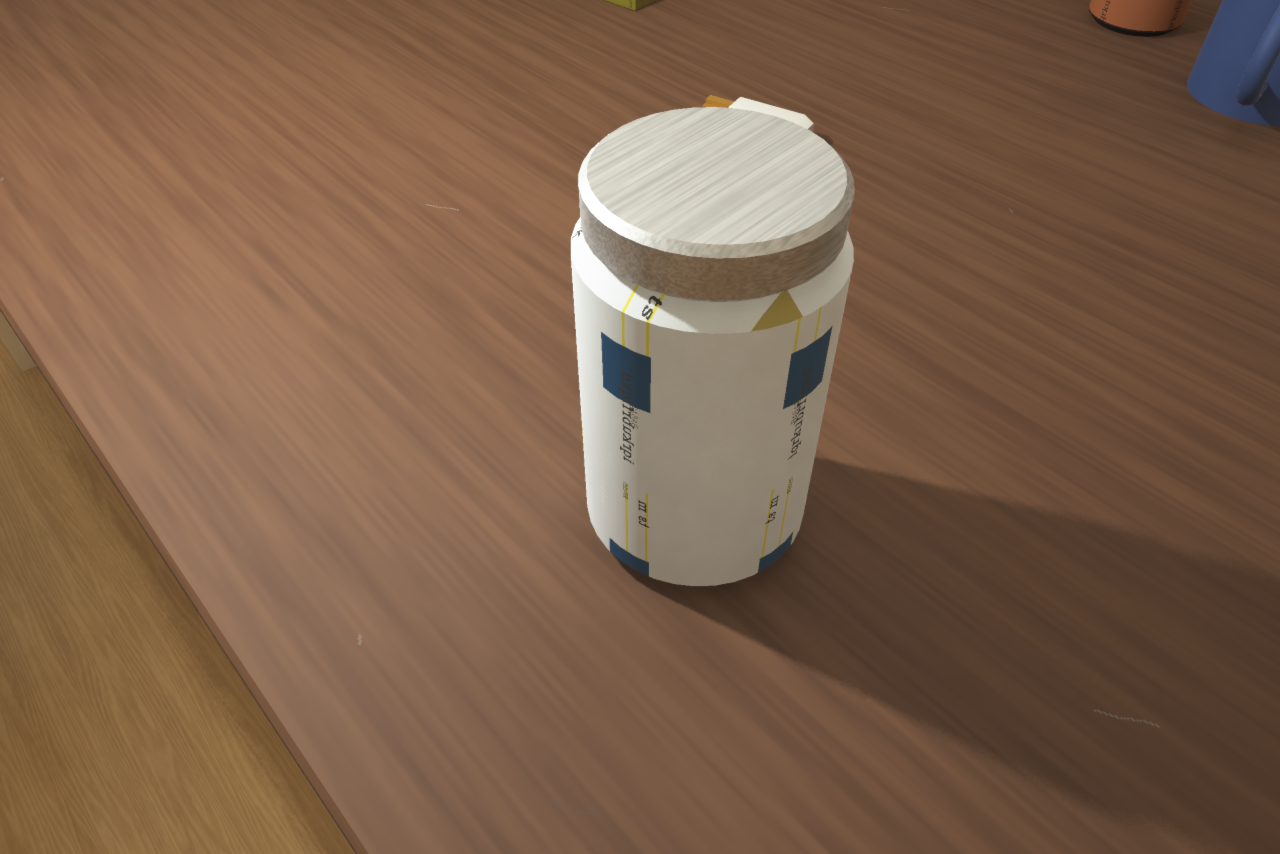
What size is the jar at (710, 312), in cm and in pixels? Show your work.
Physical span ≈ 13.1 cm
Endpoints: (707, 585), (714, 107)
Span in the image = √((714 − 707)² + (585 − 107)²) = 478 px
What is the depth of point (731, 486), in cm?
24.2
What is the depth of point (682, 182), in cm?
20.9
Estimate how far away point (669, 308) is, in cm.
20.5
